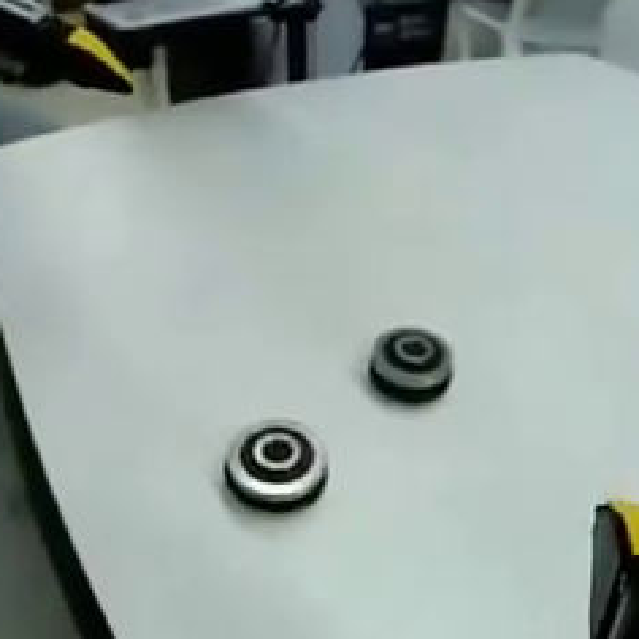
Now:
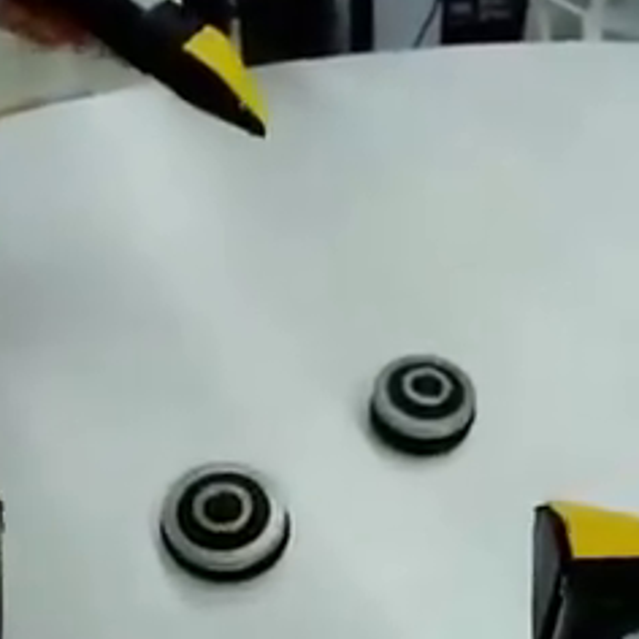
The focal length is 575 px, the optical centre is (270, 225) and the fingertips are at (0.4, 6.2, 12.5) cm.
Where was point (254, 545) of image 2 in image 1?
[305, 478]
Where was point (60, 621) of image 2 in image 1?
[145, 563]
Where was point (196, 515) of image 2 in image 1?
[256, 458]
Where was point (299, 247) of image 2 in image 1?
[279, 248]
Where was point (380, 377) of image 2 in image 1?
[377, 344]
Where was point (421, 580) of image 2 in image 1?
[433, 496]
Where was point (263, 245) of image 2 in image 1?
[247, 248]
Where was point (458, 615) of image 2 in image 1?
[468, 520]
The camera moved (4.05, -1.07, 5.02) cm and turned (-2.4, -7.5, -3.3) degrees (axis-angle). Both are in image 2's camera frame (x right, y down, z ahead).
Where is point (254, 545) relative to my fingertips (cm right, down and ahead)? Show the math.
In image 1: (305, 478)
Lens distortion: noticeable, but triangulation still works here
With the camera's turn undone = (305, 478) rotated by (2.4, 7.5, 3.3) degrees = (366, 457)
Disparity in x = 366 - 254 = 112 px
Pixels from centre = 366 - 270 = 96 px
Depth = (focal length * move right - pixels from centre * move ahead) / disparity = (575 * 4.05 - 96 * 5.02) / 112 = (2328.75 - 481.92) / 112 = 1846.83 / 112 = 16.5 cm
Right of the camera: about -0.5 cm
Down from the camera: about 10.3 cm
Offset = (right, down, depth) - fingertips = (-0.5, 10.3, 16.5) - (0.4, 6.2, 12.5) = (-0.9, 4.1, 4.0) cm
Would closing now pinch that exact spot? no
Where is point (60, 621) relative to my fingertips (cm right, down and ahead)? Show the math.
In image 1: (145, 563)
Lens distortion: too large to triangulate
Depth by eye: about 14.9 cm
Right of the camera: about -7.0 cm
Down from the camera: about 13.2 cm
Offset = (right, down, depth) - fingertips = (-7.0, 13.2, 14.9) - (0.4, 6.2, 12.5) = (-7.4, 7.0, 2.4) cm
Would closing now pinch that exact spot? no
